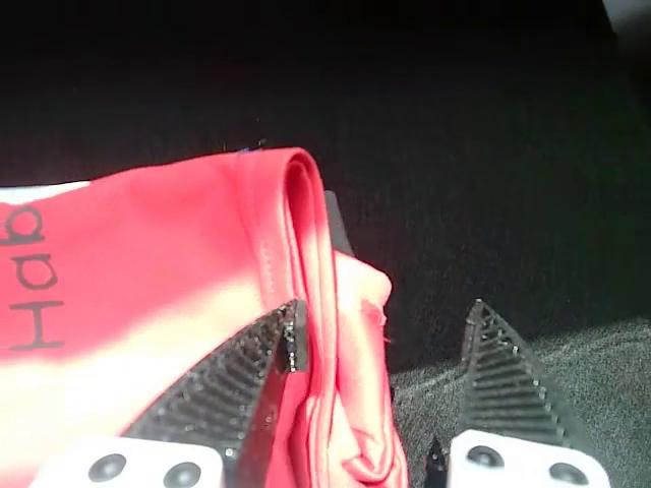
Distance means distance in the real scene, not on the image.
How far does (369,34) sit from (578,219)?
7.26 inches

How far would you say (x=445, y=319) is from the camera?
0.275m

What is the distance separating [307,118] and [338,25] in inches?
2.62

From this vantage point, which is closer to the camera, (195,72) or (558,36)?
(195,72)

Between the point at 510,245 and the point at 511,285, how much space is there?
25 mm

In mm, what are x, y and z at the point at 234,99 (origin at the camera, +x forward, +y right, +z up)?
(262, -49, 80)

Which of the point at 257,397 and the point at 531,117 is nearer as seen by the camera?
the point at 257,397

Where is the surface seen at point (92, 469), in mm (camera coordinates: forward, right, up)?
(73, -36, -36)

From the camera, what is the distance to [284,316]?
0.411ft

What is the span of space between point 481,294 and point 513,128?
115 millimetres

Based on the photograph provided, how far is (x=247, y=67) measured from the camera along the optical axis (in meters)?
0.269

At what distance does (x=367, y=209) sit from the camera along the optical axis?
27.3cm

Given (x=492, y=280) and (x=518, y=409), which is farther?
(x=492, y=280)

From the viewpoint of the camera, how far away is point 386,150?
283mm

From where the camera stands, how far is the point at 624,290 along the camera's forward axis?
1.022 ft

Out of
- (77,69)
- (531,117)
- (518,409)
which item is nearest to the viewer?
(518,409)

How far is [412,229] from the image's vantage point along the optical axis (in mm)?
279

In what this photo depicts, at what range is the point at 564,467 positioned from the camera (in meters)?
0.074

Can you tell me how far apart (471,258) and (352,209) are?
0.267 ft

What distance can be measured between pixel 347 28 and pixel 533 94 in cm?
13.7

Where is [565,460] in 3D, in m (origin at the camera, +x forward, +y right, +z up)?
(0.074, 0.039, -0.035)

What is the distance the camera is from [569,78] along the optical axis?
12.99 inches

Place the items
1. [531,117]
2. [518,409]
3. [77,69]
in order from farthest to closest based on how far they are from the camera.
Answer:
[531,117] > [77,69] > [518,409]
